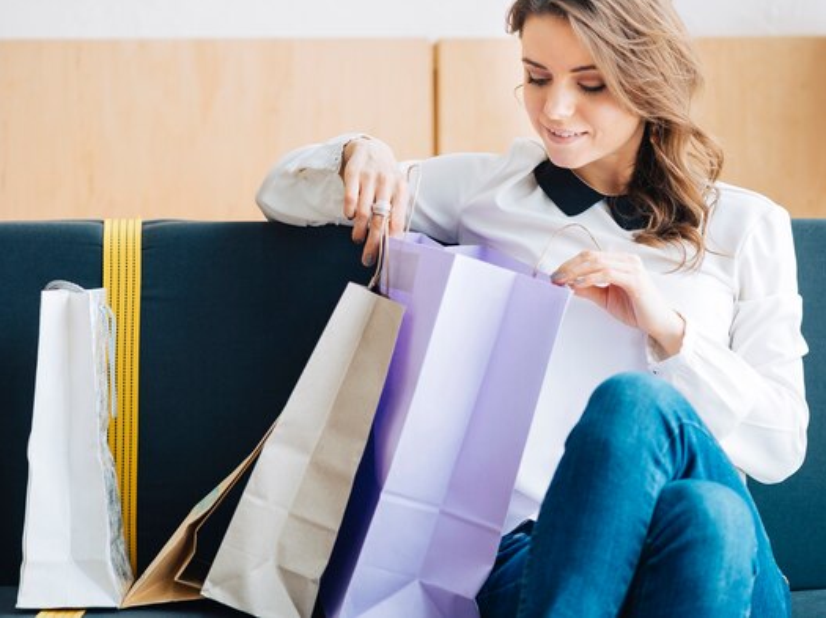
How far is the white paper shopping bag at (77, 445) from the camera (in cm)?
263.3
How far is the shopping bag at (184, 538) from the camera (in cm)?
264.3
